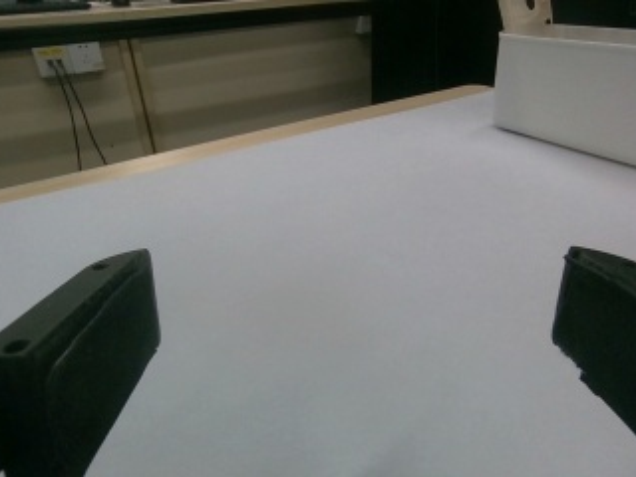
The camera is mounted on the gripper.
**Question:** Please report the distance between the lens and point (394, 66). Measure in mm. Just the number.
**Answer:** 1414

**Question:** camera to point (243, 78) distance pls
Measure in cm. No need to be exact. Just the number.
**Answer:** 155

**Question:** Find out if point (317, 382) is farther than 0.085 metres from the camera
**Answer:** yes

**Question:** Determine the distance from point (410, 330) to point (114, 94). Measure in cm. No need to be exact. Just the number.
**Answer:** 139

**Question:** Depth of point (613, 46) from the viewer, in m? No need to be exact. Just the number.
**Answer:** 0.35

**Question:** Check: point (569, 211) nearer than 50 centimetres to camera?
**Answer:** yes

